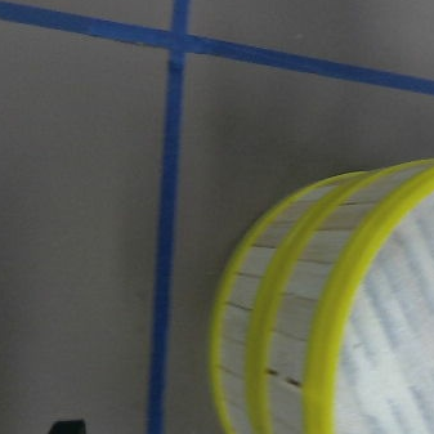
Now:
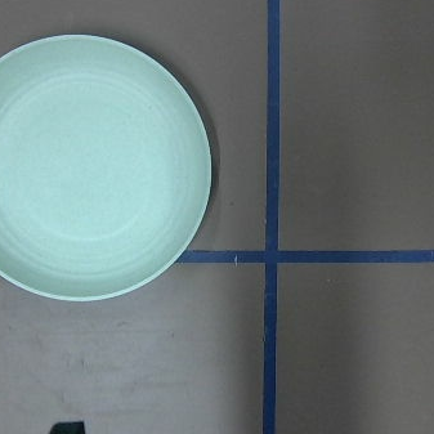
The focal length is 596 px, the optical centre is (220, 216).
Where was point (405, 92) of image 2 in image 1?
out of view
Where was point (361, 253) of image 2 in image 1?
out of view
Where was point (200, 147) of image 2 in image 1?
out of view
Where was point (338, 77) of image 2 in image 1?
out of view
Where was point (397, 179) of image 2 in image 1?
out of view
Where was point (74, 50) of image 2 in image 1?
out of view
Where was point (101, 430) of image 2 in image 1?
out of view
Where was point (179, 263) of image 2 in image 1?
out of view
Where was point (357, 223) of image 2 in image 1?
out of view
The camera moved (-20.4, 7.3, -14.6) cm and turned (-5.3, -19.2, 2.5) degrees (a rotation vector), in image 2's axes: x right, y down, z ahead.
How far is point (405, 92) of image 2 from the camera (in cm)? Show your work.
Same point in image 1: out of view, so can't triangulate
Depth by eye ≈ 47.7 cm
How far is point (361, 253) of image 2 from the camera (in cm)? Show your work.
Same point in image 1: out of view, so can't triangulate
Depth by eye ≈ 48.6 cm
